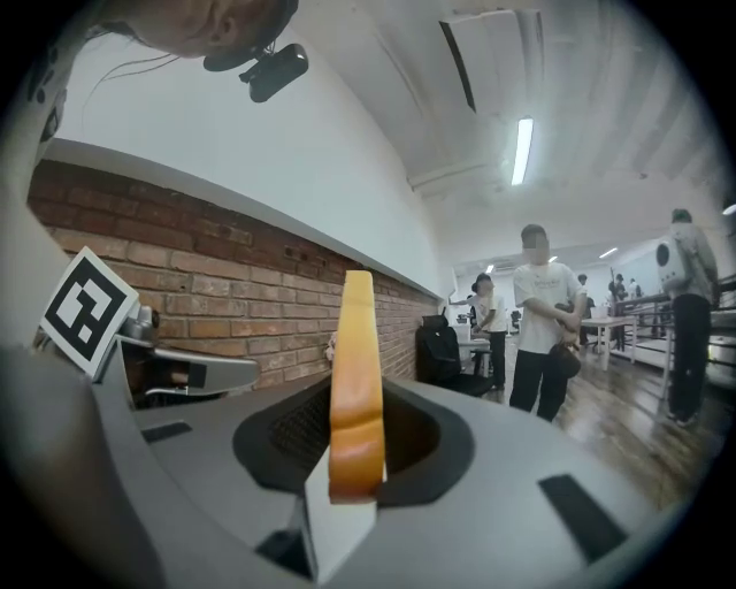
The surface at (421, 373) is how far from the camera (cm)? 167.1 centimetres
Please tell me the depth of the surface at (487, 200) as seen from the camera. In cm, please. 261.7 centimetres
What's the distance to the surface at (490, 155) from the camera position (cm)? 146.1 centimetres
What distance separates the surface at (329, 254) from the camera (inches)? 31.8 inches
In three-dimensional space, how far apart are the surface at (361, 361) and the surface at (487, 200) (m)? 3.845 metres
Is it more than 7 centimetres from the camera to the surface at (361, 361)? yep
